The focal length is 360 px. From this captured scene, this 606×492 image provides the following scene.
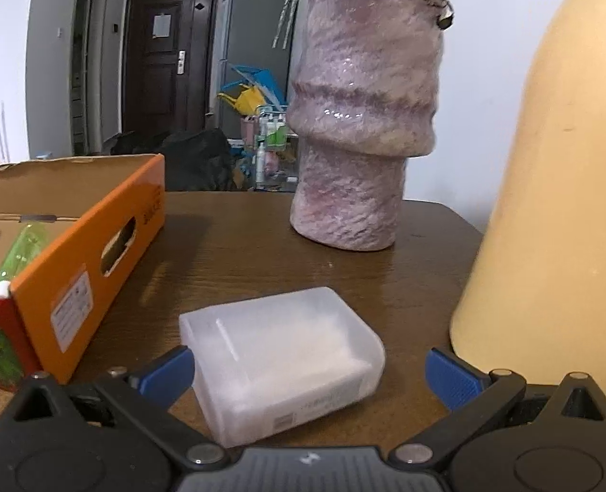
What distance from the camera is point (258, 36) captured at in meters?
2.457

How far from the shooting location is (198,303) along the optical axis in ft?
0.784

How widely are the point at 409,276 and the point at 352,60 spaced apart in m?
0.185

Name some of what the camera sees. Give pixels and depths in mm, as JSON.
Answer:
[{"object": "frosted white plastic box", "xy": [283, 358], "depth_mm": 148}, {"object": "purple vase", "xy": [360, 122], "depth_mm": 260}, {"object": "cream thermos", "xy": [597, 188], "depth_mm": 116}, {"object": "orange cardboard box", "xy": [70, 274], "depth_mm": 160}, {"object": "green bottle", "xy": [21, 255], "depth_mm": 215}]

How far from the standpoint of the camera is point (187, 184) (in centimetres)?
134.2

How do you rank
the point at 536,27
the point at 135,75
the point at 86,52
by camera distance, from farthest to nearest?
the point at 135,75
the point at 86,52
the point at 536,27

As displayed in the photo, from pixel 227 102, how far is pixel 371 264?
103.56 inches

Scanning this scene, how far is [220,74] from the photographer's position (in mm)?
2569

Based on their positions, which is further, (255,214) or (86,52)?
(86,52)

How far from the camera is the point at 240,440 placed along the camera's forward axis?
0.439 ft

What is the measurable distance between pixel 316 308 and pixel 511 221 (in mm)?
117

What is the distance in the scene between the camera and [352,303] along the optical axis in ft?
0.841

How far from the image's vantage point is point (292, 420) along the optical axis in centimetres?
14.3

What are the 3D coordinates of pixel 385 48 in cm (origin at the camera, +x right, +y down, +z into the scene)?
(6.1, -14.9, 23.4)

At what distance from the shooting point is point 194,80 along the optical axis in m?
4.055

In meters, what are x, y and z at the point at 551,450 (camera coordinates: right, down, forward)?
(0.046, 0.037, 0.045)

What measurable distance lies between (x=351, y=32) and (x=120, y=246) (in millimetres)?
241

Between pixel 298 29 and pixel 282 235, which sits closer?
pixel 282 235
